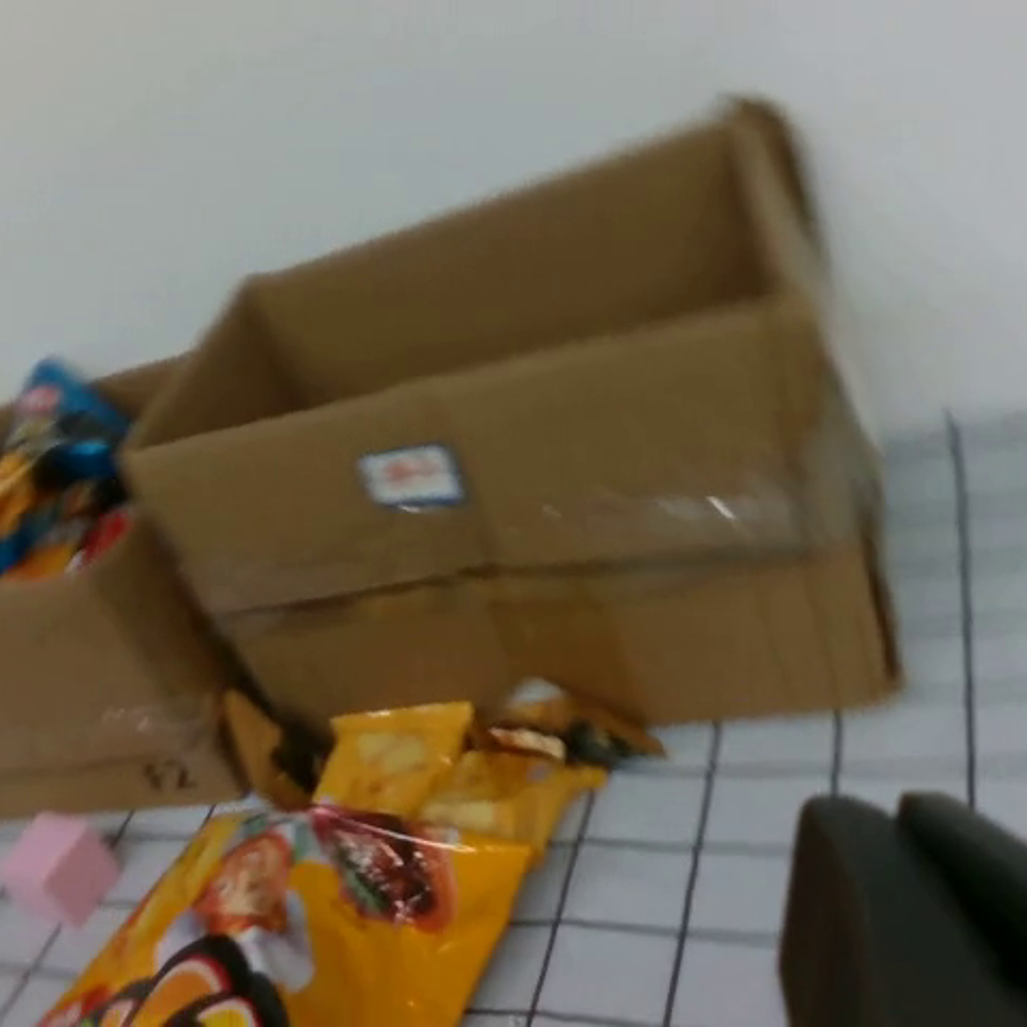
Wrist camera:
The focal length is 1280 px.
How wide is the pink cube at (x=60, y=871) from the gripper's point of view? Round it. 5cm
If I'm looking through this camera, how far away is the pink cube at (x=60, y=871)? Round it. 57cm
